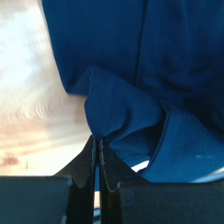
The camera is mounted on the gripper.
Point <13, 162> lies at roughly 22.1 centimeters from the camera.
A straight line from point <82, 78> to point <14, 112> would be 7.8 centimeters long.
From the look of it, the cloth @ <140, 112> is 14.1 centimeters from the camera.
